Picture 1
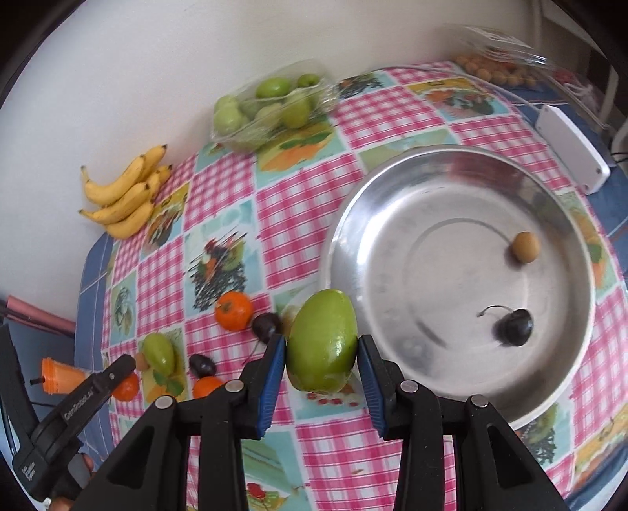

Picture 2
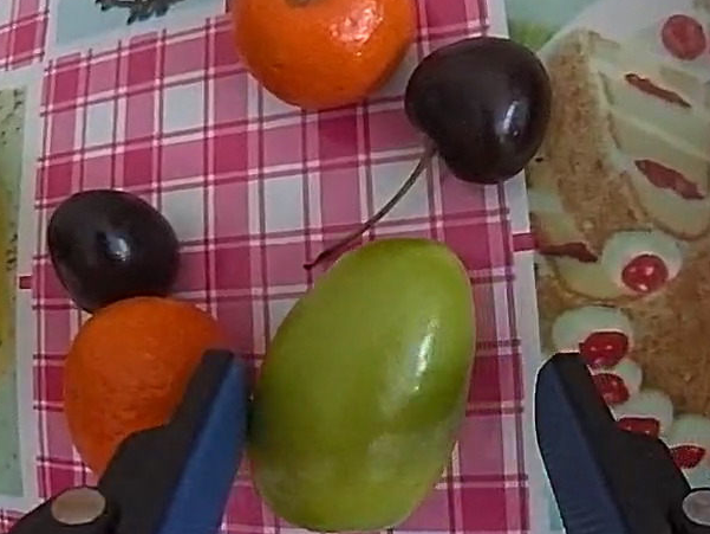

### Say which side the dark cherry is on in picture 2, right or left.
Left.

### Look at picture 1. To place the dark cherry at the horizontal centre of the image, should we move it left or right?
Left.

